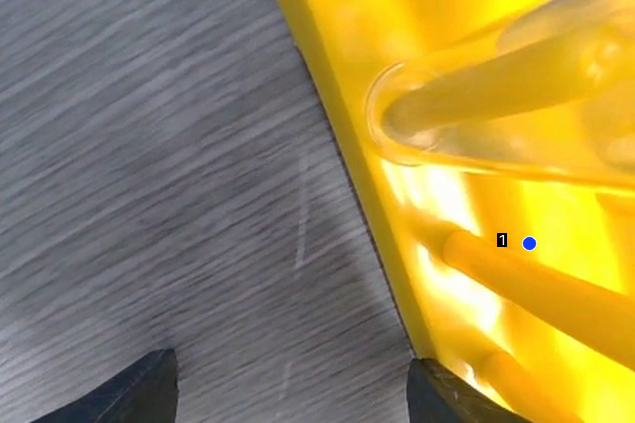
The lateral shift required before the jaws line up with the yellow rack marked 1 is 5 centimetres to the right.
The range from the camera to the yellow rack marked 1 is 13 centimetres.
